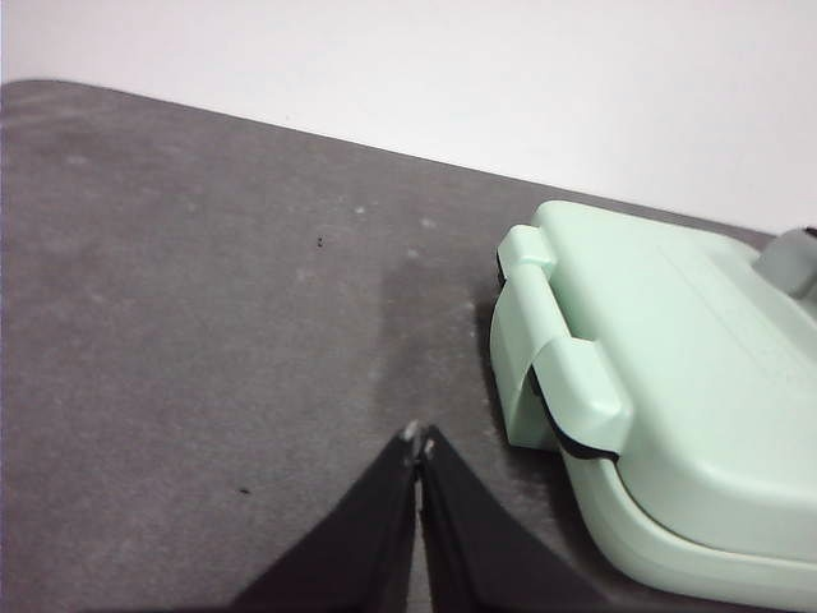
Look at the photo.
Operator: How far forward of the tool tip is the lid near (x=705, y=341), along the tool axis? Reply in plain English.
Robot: Around 0.143 metres to go.
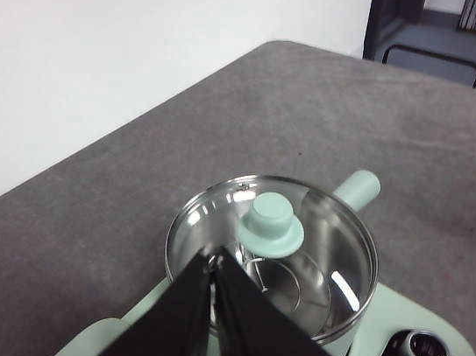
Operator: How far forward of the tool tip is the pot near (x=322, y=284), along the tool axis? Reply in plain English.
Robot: Around 0.168 metres to go.
